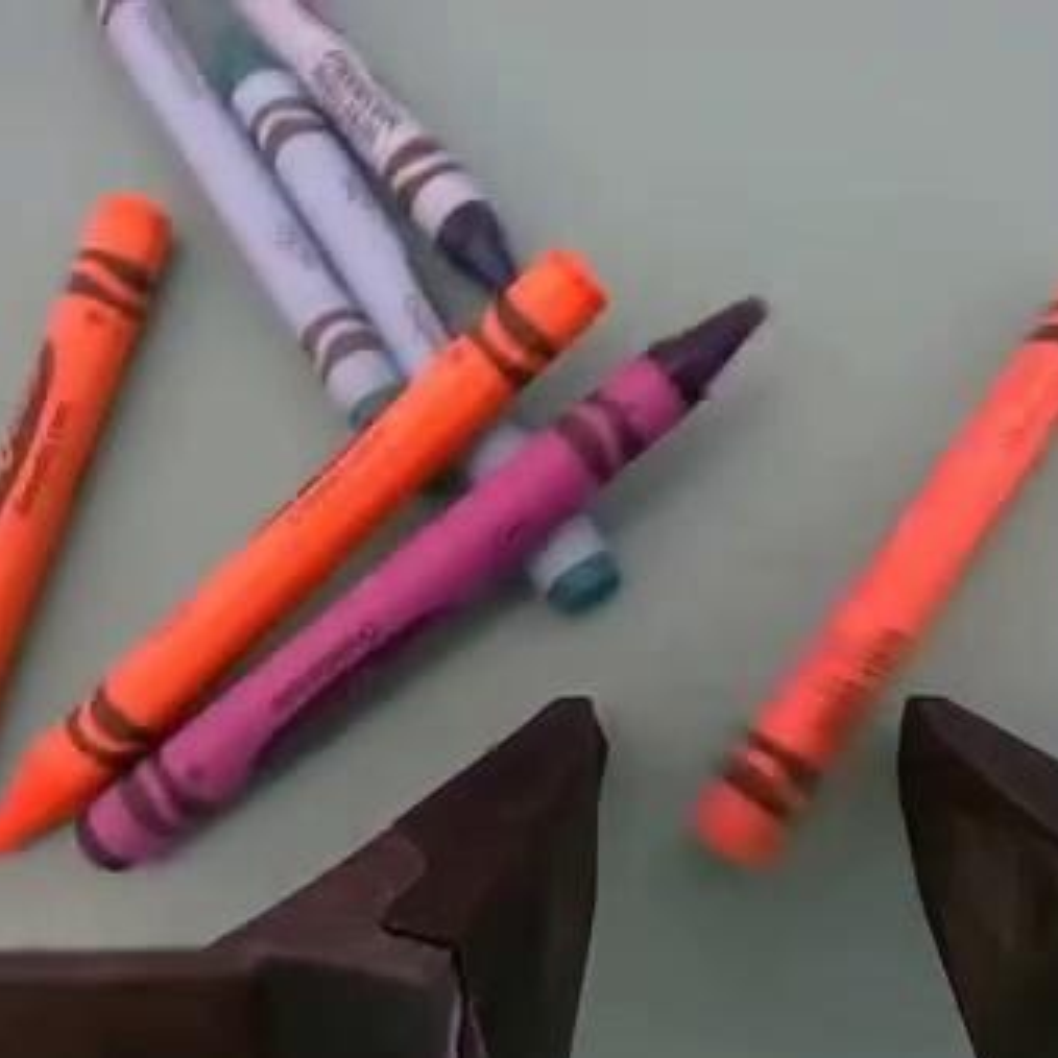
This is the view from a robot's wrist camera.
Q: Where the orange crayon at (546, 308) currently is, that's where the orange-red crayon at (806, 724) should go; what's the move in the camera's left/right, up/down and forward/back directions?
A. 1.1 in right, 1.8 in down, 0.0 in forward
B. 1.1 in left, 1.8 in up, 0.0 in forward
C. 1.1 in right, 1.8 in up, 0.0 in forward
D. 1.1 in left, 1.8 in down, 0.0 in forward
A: B.
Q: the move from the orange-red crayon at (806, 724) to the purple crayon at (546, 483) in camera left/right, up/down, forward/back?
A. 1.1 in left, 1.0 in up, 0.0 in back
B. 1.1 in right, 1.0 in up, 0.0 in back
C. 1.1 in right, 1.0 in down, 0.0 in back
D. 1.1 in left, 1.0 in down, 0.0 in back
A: A.
